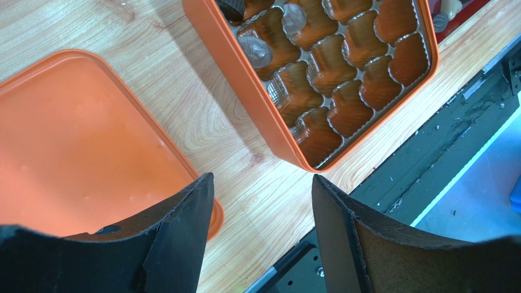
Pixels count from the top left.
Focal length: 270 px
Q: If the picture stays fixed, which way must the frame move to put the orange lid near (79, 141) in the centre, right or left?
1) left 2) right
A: 1) left
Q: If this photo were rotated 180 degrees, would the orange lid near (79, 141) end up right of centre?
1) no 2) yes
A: 2) yes
